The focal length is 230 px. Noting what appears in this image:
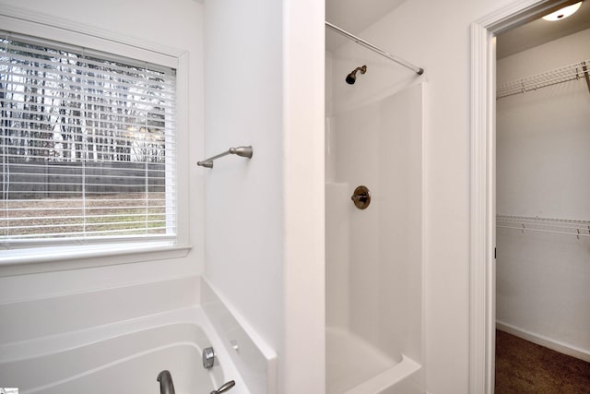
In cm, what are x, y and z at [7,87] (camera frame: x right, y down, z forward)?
(-133, -51, 109)

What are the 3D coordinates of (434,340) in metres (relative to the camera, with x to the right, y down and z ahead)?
(0.78, 0.80, 1.31)

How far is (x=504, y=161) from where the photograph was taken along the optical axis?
2.19 metres

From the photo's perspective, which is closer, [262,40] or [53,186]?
[262,40]

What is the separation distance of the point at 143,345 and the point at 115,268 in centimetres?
43

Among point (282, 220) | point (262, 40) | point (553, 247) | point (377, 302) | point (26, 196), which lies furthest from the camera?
point (553, 247)

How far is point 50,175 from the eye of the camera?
45.9 inches

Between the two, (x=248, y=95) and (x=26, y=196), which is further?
(x=26, y=196)

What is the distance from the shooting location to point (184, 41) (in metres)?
1.46

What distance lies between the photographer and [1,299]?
107 cm

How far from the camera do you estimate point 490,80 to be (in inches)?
44.6

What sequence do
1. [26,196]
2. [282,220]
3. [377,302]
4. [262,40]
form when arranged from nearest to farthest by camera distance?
[282,220] → [262,40] → [26,196] → [377,302]

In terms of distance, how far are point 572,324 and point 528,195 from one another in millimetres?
1040

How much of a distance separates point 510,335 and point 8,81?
390cm

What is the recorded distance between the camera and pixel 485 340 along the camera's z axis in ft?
3.77

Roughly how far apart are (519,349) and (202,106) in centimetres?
311

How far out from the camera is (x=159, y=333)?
1.23m

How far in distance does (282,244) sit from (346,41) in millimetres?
1909

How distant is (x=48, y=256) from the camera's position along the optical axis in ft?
3.65

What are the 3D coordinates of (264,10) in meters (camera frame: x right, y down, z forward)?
(-0.10, -0.60, 0.76)

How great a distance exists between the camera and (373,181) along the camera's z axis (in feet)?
5.44

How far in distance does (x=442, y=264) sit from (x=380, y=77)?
4.15 ft

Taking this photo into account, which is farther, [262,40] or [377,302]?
[377,302]
